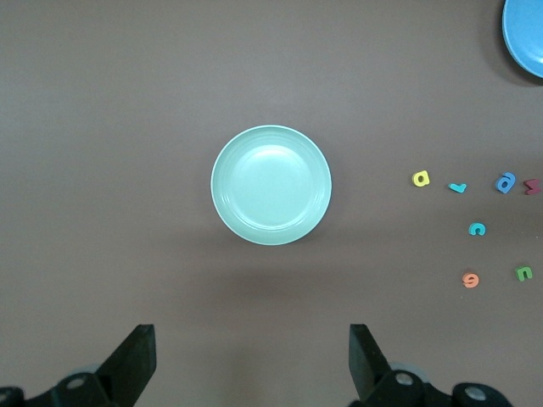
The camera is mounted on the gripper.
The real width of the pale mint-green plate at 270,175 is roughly 19.6 centimeters.
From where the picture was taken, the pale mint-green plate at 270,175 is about 55.2 centimeters away.
